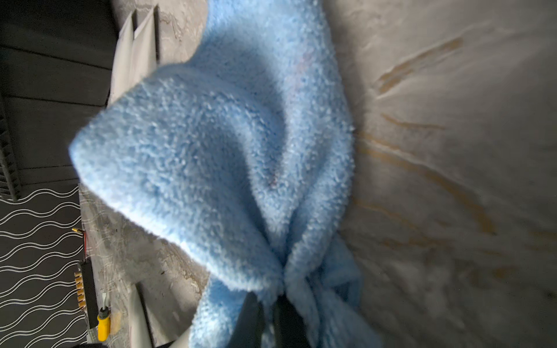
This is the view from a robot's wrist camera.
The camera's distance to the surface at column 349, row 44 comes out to seventy millimetres.
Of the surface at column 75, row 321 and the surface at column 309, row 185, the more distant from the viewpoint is the surface at column 75, row 321.
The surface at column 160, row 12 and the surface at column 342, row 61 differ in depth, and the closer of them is the surface at column 342, row 61.
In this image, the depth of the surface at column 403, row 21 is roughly sixty-one millimetres.
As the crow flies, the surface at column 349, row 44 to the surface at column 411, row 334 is ninety-seven millimetres.
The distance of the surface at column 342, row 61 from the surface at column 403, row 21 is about twenty millimetres.
